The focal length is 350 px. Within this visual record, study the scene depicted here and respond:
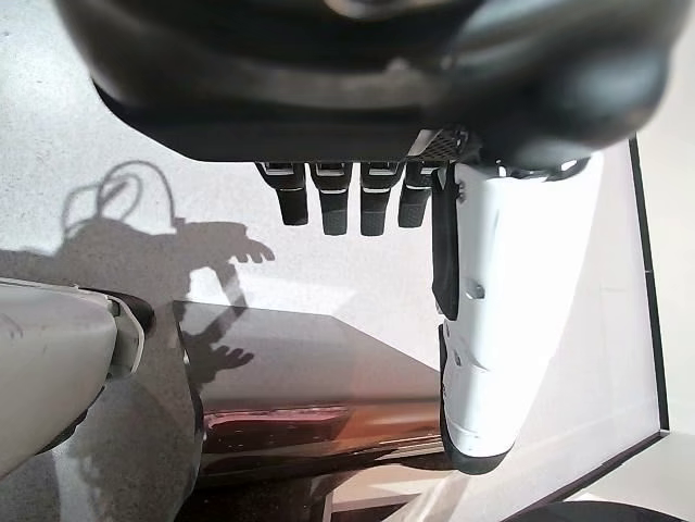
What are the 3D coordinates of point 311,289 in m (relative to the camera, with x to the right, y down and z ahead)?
(-0.084, 0.061, 0.644)

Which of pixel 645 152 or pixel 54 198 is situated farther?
pixel 645 152

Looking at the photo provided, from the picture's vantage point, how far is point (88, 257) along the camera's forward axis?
1.563ft

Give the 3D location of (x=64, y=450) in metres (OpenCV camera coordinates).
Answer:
(-0.363, 0.242, 0.435)

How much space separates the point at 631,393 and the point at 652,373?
0.195 metres

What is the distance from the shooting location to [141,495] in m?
0.474

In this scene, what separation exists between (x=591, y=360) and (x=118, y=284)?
4.218 feet

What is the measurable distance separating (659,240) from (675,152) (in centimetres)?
32.8

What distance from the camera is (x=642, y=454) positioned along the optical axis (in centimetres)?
114.2

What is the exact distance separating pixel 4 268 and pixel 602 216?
1582 millimetres

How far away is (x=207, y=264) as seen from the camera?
55.5cm

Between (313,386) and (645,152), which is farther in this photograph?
(645,152)

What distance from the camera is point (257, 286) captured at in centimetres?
59.3

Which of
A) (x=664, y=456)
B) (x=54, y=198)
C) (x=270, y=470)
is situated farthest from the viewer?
(x=664, y=456)

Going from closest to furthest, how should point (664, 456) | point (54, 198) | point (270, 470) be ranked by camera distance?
1. point (270, 470)
2. point (54, 198)
3. point (664, 456)

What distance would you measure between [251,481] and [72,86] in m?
0.571

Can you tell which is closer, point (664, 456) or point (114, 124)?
point (114, 124)

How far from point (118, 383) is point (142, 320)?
0.295ft

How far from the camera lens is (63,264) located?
1.515 ft

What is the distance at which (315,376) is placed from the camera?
0.959ft

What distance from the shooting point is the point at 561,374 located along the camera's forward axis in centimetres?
103.0

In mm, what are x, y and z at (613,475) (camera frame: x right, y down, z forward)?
(768, 656, 1045)

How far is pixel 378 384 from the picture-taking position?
0.304 m
